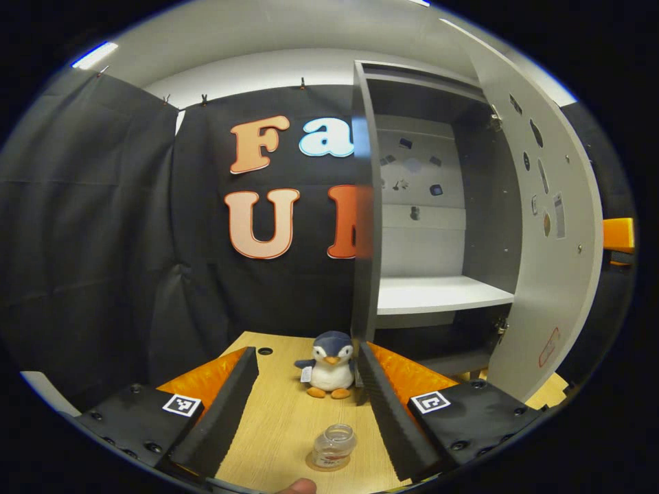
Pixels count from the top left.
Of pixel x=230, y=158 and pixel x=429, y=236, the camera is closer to pixel x=429, y=236.
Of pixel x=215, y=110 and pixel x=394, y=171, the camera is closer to pixel x=394, y=171.
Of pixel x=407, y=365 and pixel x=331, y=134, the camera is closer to pixel x=407, y=365.
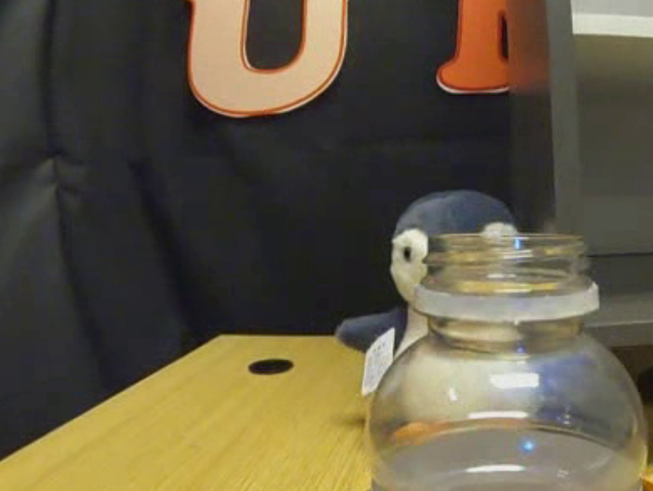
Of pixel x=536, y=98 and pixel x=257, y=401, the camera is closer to pixel x=536, y=98.
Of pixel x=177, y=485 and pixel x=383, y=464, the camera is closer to pixel x=383, y=464.
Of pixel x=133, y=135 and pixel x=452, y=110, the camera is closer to pixel x=452, y=110.
